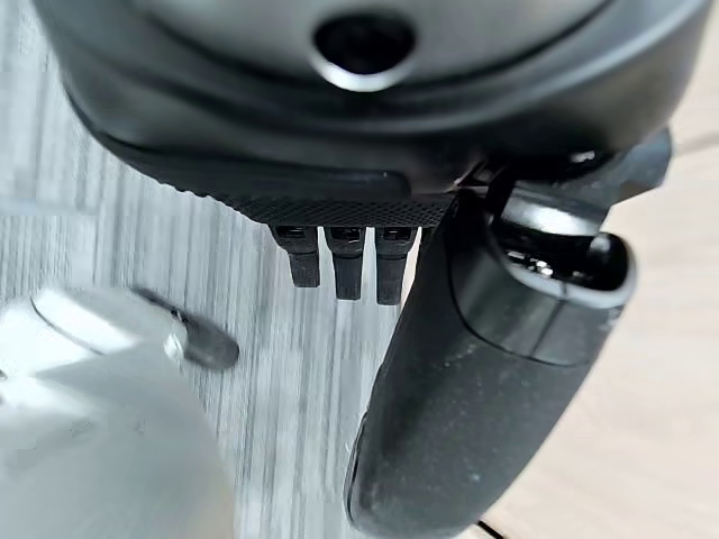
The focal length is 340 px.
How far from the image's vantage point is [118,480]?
0.153 metres

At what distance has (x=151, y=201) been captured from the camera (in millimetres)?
516

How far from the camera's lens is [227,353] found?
0.561 metres

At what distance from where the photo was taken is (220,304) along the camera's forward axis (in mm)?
557

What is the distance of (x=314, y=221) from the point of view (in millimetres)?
90

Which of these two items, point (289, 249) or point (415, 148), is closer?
point (415, 148)

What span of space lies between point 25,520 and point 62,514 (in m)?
0.011

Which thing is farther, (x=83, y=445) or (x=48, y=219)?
(x=48, y=219)

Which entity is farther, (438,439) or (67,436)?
(67,436)

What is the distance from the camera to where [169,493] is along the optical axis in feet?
0.540

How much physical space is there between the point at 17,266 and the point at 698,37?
66.2 centimetres

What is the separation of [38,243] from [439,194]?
618mm

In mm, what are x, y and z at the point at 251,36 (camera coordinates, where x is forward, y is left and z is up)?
(40, 15, 29)

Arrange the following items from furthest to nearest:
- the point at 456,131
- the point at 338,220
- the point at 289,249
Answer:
the point at 289,249
the point at 338,220
the point at 456,131

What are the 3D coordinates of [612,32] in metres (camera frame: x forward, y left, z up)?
(0.039, -0.027, 0.029)

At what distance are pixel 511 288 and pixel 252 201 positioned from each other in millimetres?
59

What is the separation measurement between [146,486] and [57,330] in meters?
0.177

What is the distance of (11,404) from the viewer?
16.1cm

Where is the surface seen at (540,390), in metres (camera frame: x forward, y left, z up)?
(0.053, -0.026, -0.017)

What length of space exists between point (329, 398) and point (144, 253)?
1.281ft

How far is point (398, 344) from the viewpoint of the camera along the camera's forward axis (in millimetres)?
63

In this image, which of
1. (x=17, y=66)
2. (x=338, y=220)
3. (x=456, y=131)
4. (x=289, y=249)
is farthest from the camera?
(x=17, y=66)

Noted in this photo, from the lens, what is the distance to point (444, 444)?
6.1 centimetres
